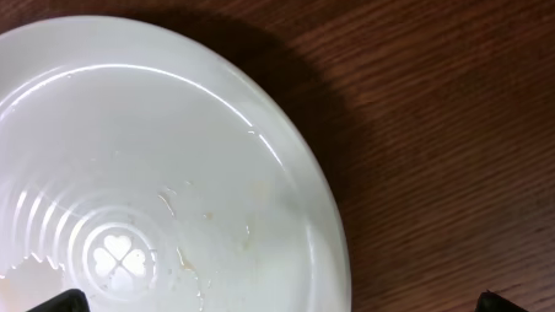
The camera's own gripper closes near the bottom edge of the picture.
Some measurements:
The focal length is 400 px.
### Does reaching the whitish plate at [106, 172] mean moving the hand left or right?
Left

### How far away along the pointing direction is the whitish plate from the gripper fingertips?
About 6.6 cm

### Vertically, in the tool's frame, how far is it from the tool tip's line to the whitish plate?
0.5 cm up

